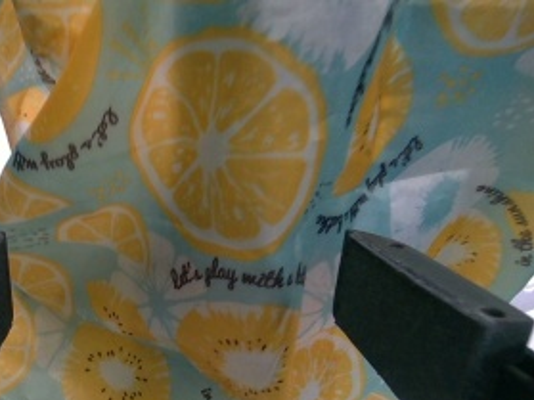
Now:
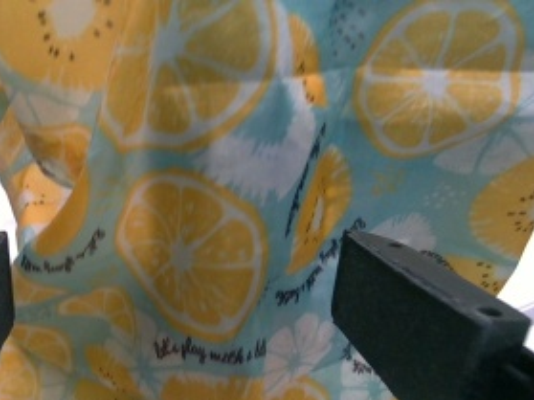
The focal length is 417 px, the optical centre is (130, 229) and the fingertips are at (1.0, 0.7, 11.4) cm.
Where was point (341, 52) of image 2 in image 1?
out of view
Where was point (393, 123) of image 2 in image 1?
[475, 7]
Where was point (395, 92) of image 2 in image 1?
out of view
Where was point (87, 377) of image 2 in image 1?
[88, 321]
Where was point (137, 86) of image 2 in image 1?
out of view
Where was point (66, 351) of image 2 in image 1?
[64, 289]
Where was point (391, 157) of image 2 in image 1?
[466, 55]
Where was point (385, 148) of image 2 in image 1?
[460, 41]
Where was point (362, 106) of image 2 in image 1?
out of view
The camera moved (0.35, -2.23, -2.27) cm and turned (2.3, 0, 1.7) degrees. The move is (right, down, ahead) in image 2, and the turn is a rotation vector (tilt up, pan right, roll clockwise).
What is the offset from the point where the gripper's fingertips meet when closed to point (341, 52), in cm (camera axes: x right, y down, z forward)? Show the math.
In image 1: out of view, so can't triangulate
Depth ~ 12.5 cm
Right of the camera = (x - centre x) * depth / focal length = (341 - 130) * 12.5 / 417 = 6.3 cm
Down from the camera = (y - centre y) * depth / focal length = (52 - 229) * 12.5 / 417 = -5.3 cm
Offset = (right, down, depth) - fingertips = (6.3, -5.3, 12.5) - (1.0, 0.7, 11.4) = (5.3, -6.0, 1.1) cm
If I closed now, would that point be between the fingertips? no
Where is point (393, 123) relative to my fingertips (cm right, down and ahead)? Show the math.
In image 1: (475, 7)
Lens distortion: small
With the camera's turn undone = (475, 7) rotated by (-2.3, 0, -1.7) degrees = (462, 18)
Disparity in y = 18 - 123 = -105 px
Pixels from centre = 18 - 229 = -211 px
Depth = (focal length * move down - pixels from centre * move ahead) / disparity = (417 * (-2.23) - (-211) * (-2.27)) / (-105) = (-929.91 - 478.97) / (-105) = -1408.88 / (-105) = 13.4 cm
Right of the camera = (x - centre x) * depth / focal length = (393 - 130) * 13.4 / 417 = 8.5 cm
Down from the camera = (y - centre y) * depth / focal length = (123 - 229) * 13.4 / 417 = -3.4 cm
Offset = (right, down, depth) - fingertips = (8.5, -3.4, 13.4) - (1.0, 0.7, 11.4) = (7.5, -4.1, 2.0) cm
If I closed now, would that point be between the fingertips? no
